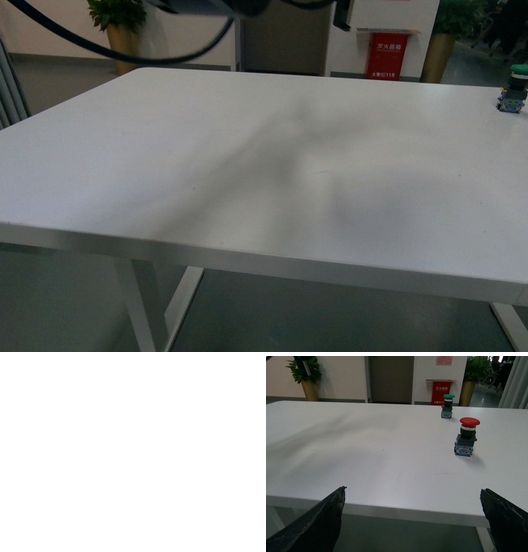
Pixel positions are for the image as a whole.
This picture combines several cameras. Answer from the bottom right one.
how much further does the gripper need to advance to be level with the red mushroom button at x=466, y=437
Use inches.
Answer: 8.8 in forward.
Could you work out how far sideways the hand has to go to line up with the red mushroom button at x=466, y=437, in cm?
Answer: Maybe 13.0 cm right.
